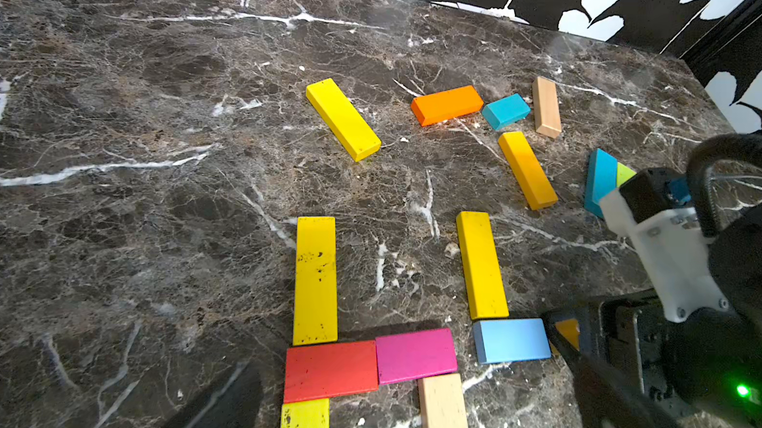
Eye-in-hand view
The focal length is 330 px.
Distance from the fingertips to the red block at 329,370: 148 mm.
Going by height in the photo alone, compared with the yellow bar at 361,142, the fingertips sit lower.
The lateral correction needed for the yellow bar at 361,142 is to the left.
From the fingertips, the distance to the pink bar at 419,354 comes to 157 mm.
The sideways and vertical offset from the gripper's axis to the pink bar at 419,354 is 5 mm right and 122 mm down.
